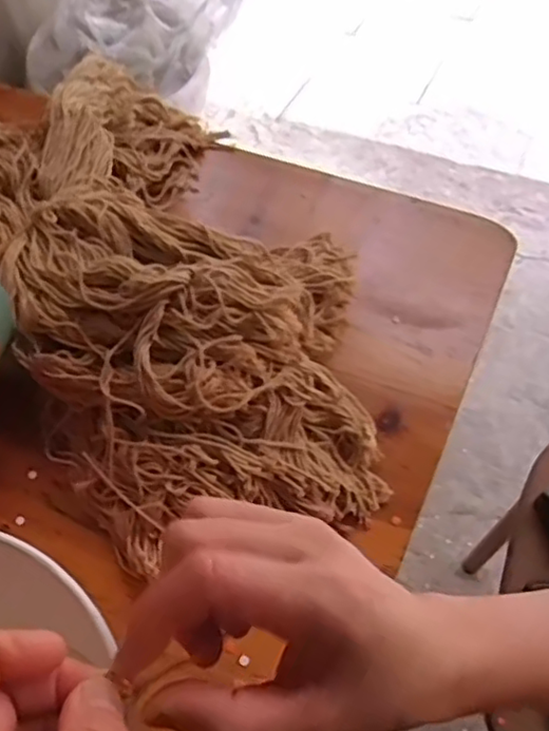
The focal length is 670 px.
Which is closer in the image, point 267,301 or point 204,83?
point 267,301

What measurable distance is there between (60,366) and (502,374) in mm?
1057

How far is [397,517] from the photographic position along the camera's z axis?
1.275 feet

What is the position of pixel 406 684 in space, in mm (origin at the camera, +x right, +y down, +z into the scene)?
(44, 108, 220)

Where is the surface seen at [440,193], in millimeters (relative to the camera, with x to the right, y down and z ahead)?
(336, -347, 1555)

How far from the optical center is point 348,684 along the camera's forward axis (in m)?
0.206

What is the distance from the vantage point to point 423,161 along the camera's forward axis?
1612 millimetres

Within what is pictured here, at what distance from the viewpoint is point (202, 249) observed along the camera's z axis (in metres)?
0.423

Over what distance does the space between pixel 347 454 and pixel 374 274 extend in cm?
14.4

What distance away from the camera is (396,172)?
5.267 ft

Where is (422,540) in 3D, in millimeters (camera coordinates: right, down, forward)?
(234, 291, 1100)

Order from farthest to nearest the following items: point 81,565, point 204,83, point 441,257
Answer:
point 204,83 > point 441,257 > point 81,565

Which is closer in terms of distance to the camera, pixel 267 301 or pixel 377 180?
pixel 267 301

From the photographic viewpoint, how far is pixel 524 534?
70.1 cm

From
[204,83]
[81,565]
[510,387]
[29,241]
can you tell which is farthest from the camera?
[510,387]

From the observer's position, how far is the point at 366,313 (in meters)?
0.467

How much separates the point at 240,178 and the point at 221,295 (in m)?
0.189

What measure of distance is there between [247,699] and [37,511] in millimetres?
220

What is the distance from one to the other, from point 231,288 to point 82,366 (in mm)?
96

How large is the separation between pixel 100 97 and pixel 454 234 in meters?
0.272

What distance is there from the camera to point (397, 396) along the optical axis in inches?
17.18

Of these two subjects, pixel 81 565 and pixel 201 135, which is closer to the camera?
pixel 81 565

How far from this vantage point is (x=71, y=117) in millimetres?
458
